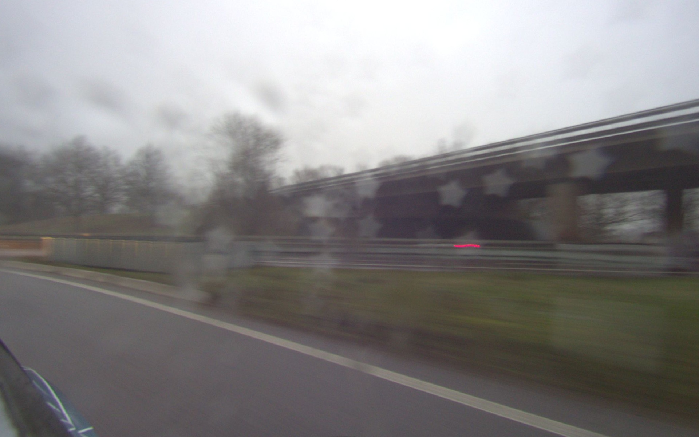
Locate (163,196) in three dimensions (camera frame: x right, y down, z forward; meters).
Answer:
(-27.10, -3.09, 54.44)

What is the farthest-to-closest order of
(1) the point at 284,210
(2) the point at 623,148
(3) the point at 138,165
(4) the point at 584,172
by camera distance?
(3) the point at 138,165 → (1) the point at 284,210 → (4) the point at 584,172 → (2) the point at 623,148

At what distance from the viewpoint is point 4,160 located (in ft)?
206

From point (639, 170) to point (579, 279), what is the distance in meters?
23.1

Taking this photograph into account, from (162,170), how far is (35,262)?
49.5 meters

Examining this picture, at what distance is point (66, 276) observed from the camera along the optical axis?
8149mm

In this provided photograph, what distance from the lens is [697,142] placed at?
698 inches

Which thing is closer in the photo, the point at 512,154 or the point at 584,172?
the point at 512,154

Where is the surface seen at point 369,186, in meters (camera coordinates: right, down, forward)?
(2.75, -3.20, 39.59)

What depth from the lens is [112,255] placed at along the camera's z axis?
1056 centimetres

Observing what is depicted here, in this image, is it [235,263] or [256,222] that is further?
[256,222]

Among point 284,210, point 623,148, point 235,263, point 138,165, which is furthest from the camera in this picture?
point 138,165

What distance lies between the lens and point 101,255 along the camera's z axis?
10.8 m

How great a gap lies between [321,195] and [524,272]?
130ft

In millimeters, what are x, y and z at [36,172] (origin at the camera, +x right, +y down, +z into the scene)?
(-50473, -7085, 59652)

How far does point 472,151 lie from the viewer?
93.1ft

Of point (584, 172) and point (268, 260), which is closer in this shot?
point (268, 260)

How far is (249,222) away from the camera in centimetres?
4413

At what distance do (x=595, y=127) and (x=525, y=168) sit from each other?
199 inches

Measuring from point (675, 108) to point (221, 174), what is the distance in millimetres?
40117

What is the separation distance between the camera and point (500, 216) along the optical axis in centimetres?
4442

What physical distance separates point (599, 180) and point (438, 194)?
59.0 ft

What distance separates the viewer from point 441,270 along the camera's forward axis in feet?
30.4
